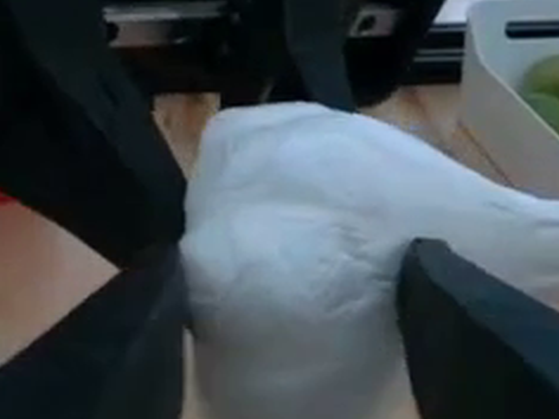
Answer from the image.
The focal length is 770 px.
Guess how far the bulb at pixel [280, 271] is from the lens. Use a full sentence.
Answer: From where the picture was taken, the bulb at pixel [280, 271] is about 10.8 cm away.
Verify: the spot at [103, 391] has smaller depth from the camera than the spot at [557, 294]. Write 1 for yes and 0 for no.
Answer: 1
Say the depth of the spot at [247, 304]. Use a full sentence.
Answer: From the viewpoint of this photo, the spot at [247, 304] is 10.7 cm away.
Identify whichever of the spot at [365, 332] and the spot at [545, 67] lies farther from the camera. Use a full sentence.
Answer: From the camera's viewpoint, the farther of the spot at [365, 332] and the spot at [545, 67] is the spot at [545, 67].
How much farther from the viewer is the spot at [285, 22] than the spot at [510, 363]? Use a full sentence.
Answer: The difference in camera distance, the spot at [285, 22] minus the spot at [510, 363], is 9.8 cm.
